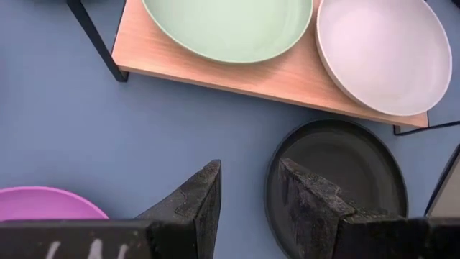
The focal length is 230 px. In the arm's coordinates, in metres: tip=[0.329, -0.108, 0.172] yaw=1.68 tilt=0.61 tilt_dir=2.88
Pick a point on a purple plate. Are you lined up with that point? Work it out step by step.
Purple plate: pixel (29, 202)
Spot straight below the gripper: (204, 178)
Error right in the image ≈ -0.177 m
Error up in the image ≈ -0.024 m
Image right, in the arm's axes = (cos(yaw), sin(yaw)) = (cos(1.68), sin(1.68)) = (-0.109, 0.994)
Image up, in the arm's axes = (-sin(yaw), cos(yaw)) = (-0.994, -0.109)
Move = error right × image right + error up × image up = -0.177 × (-0.109, 0.994) + (-0.024) × (-0.994, -0.109) = (0.043, -0.173) m
Goal = tip + move = (0.329, -0.108) + (0.043, -0.173) = (0.372, -0.281) m
Distance to move = √(0.043² + (-0.173)²) = 0.178 m
Lined up (within 0.02 m)? 0.178 ≥ 0.02, so no
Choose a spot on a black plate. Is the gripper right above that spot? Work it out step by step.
Black plate: pixel (331, 146)
Spot straight below the gripper: (204, 178)
Error right in the image ≈ 0.174 m
Error up in the image ≈ 0.042 m
Image right, in the arm's axes = (cos(yaw), sin(yaw)) = (cos(1.68), sin(1.68)) = (-0.109, 0.994)
Image up, in the arm's axes = (-sin(yaw), cos(yaw)) = (-0.994, -0.109)
Move = error right × image right + error up × image up = 0.174 × (-0.109, 0.994) + 0.042 × (-0.994, -0.109) = (-0.061, 0.168) m
Goal = tip + move = (0.329, -0.108) + (-0.061, 0.168) = (0.268, 0.060) m
Distance to move = √((-0.061)² + 0.168²) = 0.179 m
Lined up (within 0.02 m)? 0.179 ≥ 0.02, so no
